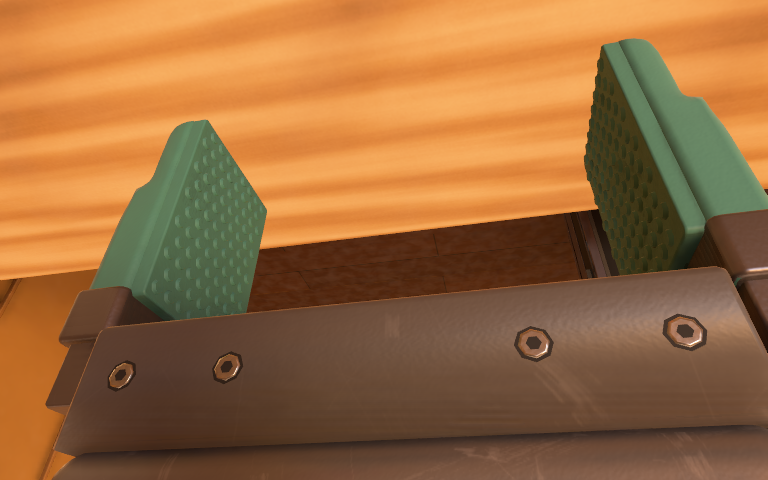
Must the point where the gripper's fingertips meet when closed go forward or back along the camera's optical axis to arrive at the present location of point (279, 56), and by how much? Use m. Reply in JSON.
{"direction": "forward", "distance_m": 0.178}

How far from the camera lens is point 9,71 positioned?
12.56 inches

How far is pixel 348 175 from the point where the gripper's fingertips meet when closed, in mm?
268

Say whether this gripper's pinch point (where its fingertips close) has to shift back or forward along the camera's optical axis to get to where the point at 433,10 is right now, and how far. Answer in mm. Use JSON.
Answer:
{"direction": "forward", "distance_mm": 152}

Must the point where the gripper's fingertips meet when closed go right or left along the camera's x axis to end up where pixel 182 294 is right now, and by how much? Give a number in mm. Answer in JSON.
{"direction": "left", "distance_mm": 49}

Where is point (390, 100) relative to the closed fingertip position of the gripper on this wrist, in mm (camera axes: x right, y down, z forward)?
(-1, -71, 204)

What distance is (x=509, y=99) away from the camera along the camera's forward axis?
331 millimetres

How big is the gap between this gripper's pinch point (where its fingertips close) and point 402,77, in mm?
206

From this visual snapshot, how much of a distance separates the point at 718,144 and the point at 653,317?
40 millimetres

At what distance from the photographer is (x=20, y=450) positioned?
4.321 ft

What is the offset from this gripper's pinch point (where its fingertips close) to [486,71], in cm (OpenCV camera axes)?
(6.2, -8.4, 18.5)

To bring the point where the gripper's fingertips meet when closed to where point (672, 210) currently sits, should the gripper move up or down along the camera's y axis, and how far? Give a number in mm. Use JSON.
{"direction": "down", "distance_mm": 22}

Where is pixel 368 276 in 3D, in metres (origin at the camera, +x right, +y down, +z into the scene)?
(-0.062, 0.146, 1.913)

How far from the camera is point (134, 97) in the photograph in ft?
1.10

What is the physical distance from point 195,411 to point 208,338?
11 mm

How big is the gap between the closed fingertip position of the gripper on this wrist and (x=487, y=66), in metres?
0.21

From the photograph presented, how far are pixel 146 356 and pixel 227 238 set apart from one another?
2.10 inches

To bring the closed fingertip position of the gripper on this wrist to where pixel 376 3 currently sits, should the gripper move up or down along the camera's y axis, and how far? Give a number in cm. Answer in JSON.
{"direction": "up", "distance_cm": 11.1}

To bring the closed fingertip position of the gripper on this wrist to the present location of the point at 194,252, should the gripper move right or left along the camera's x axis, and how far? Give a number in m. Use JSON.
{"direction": "left", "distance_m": 0.048}

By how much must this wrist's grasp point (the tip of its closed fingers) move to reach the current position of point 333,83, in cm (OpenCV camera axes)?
(-3.9, -7.9, 19.4)
